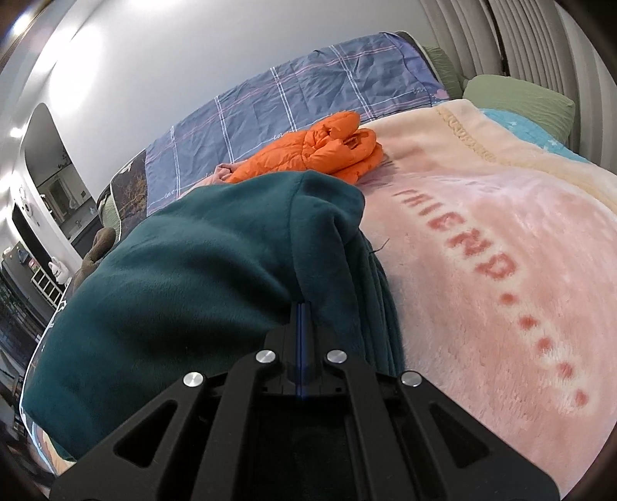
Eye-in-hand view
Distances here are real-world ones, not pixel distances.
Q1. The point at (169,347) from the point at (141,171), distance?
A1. 141.6 cm

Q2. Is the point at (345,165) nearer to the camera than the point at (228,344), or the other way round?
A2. the point at (228,344)

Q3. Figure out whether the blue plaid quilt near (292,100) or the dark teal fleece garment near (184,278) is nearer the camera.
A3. the dark teal fleece garment

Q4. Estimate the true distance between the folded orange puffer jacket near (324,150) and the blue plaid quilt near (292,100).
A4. 76.0 cm

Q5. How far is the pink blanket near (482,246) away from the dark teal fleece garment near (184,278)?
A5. 19.6 cm

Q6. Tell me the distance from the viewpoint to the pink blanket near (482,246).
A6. 14.5 cm

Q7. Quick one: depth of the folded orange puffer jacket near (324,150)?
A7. 29.1 cm

